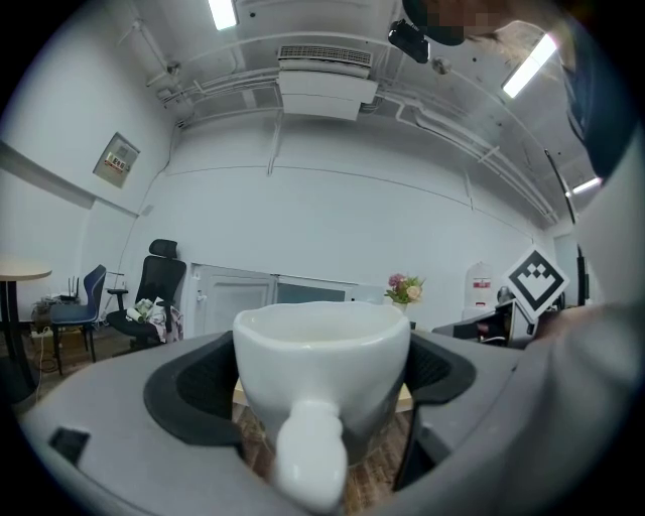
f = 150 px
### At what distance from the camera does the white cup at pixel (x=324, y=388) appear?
5.1 cm, roughly.

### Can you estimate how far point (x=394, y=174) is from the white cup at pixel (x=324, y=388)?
Straight line: 204.0 cm.

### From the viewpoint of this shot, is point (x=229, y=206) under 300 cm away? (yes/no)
yes

